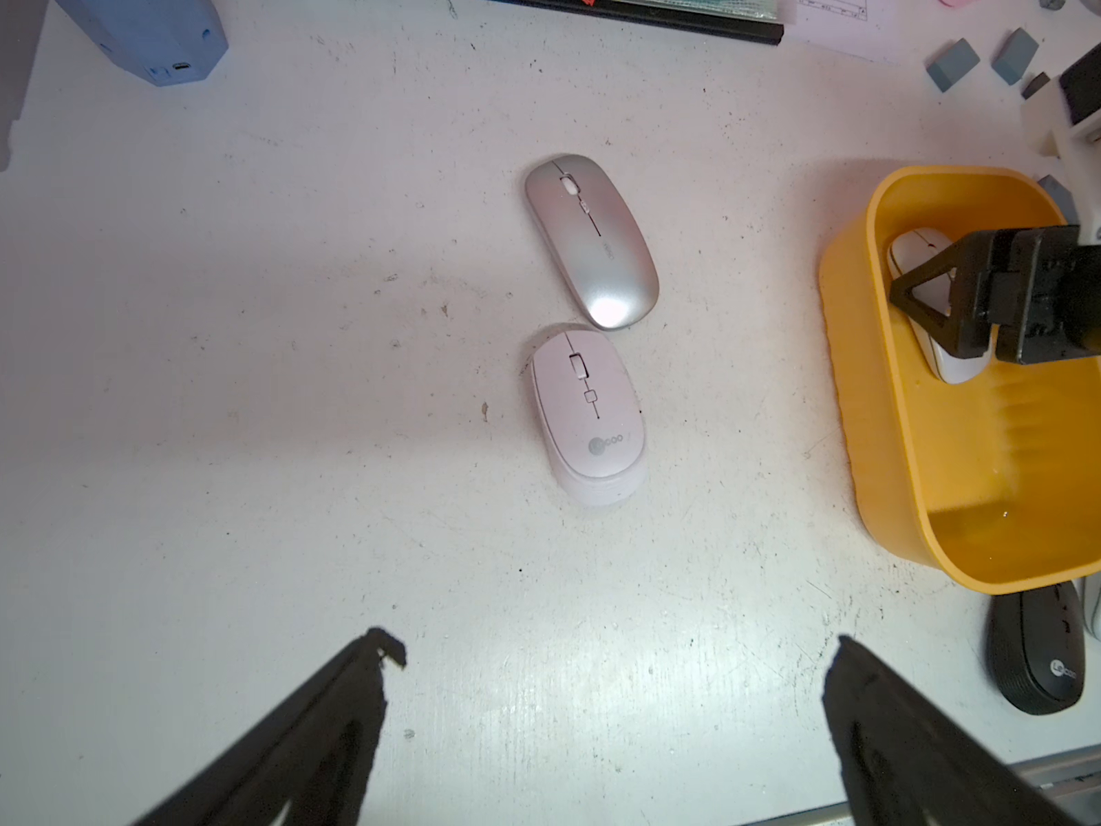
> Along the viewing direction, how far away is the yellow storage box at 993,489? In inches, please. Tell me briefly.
It's about 13.4 inches away.
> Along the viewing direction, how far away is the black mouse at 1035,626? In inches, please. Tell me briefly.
It's about 12.3 inches away.
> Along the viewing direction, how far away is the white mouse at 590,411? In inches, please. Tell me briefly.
It's about 10.3 inches away.
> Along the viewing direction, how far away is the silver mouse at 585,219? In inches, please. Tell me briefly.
It's about 11.5 inches away.
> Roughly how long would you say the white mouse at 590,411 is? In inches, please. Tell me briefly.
3.9 inches or so.
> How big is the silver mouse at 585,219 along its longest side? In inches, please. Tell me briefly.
4.3 inches or so.
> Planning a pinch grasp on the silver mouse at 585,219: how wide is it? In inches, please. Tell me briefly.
Close to 2.3 inches.
